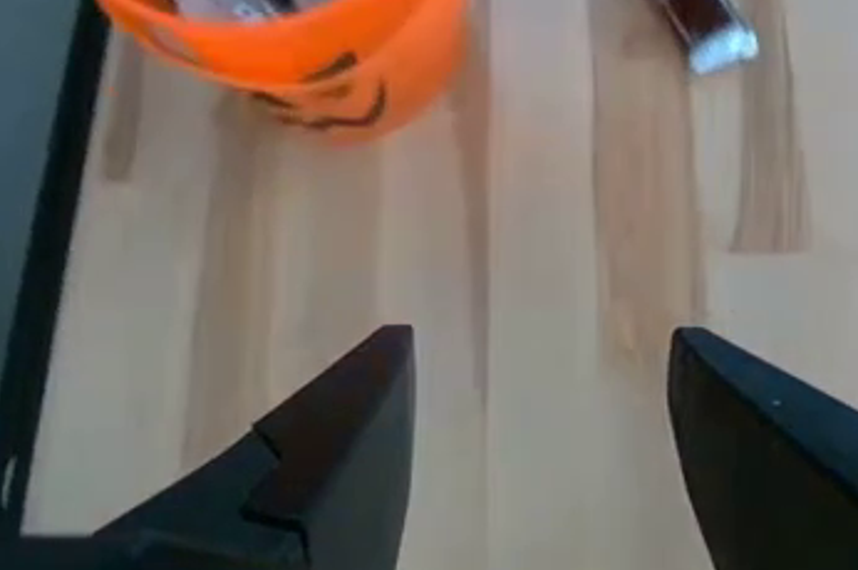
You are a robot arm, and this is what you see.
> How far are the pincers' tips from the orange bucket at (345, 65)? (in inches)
7.5 in
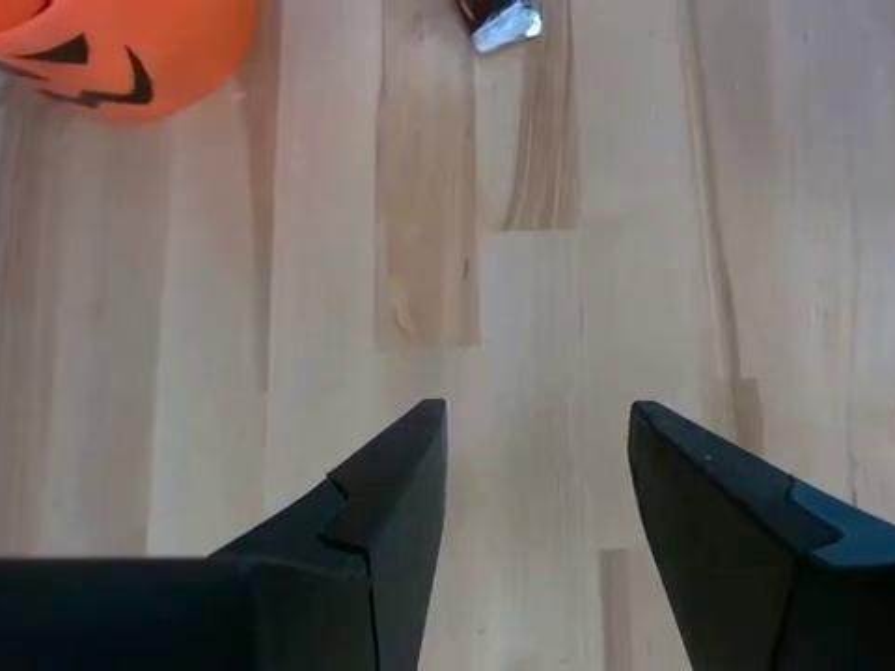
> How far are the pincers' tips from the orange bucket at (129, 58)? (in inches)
8.7 in
